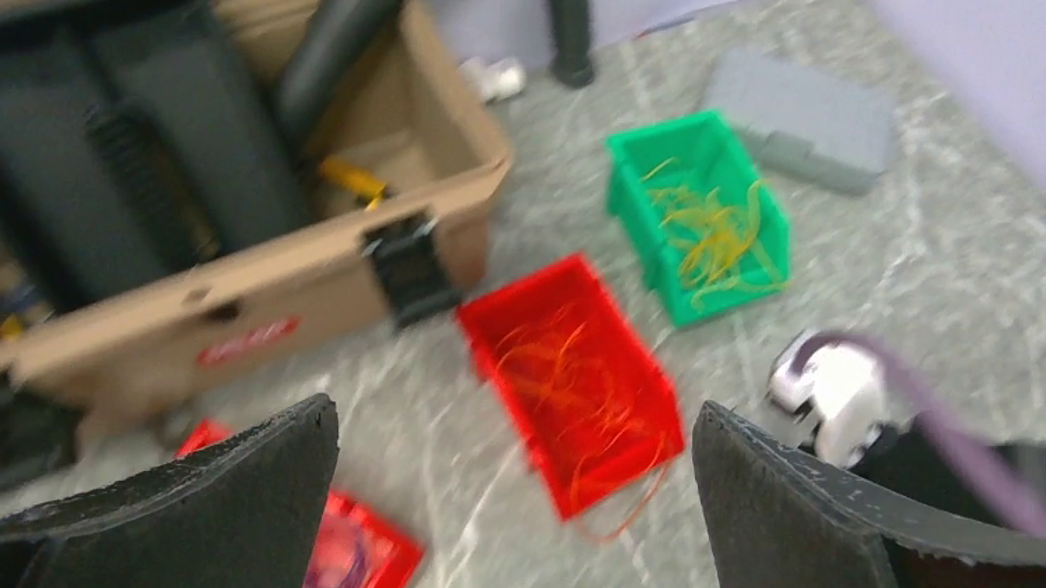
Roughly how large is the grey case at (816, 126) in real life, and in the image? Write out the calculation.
True size ≈ 20.3 cm
Edge pixels: (706, 90), (895, 153)
Apparent size = sqrt((895 - 706)^2 + (153 - 90)^2) = 199 px
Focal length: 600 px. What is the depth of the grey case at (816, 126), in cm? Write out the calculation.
Depth = focal length * true size / apparent size = 600 * 20.3 / 199 = 61.2 cm
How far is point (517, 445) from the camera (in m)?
0.515
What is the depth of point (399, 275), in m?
0.424
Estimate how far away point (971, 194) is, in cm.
65.4
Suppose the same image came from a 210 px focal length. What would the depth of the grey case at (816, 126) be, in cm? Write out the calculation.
Depth = focal length * true size / apparent size = 210 * 20.3 / 199 = 21.4 cm
